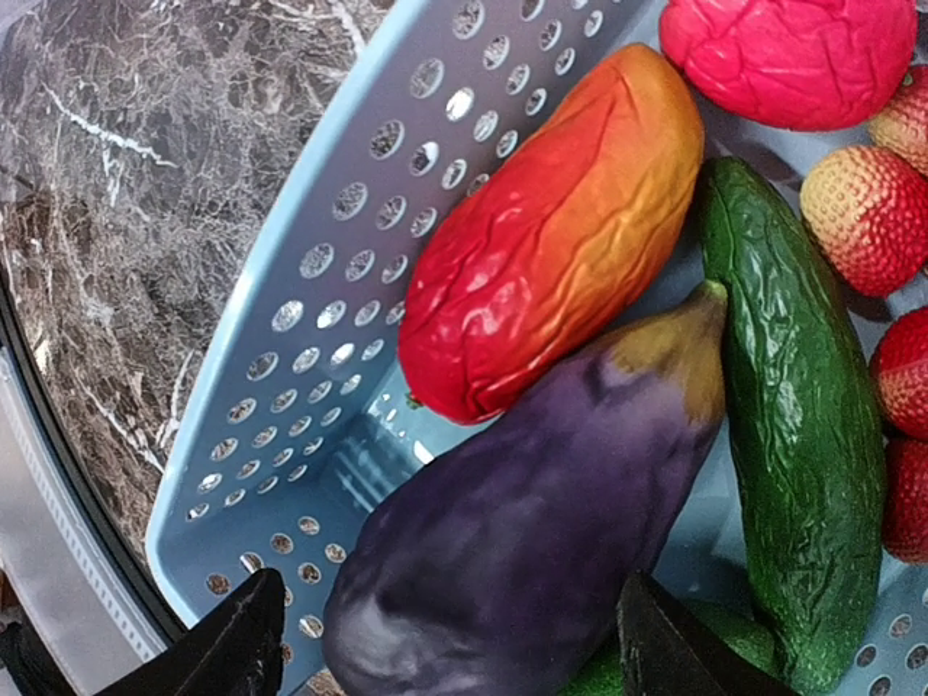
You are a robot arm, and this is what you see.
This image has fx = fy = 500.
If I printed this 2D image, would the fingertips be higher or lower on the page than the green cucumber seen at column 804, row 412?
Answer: The fingertips are lower in the 2D image.
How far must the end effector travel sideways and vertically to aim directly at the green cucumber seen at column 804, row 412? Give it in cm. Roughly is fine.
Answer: Needs 8 centimetres right and 3 centimetres up to point at the green cucumber seen at column 804, row 412.
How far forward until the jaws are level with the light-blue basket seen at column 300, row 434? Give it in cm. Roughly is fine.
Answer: About 6 centimetres, forward only.
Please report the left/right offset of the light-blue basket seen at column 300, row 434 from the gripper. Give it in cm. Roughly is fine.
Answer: 5 centimetres left, approximately.
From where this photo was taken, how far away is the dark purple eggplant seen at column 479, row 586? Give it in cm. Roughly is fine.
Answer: That's 10 centimetres.
